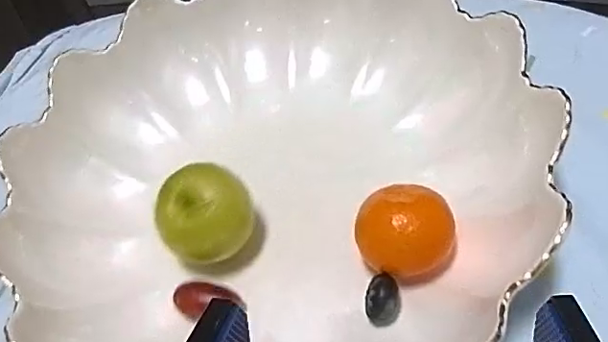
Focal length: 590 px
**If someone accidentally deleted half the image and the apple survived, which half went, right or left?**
Right

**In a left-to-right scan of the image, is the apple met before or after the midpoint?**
Before

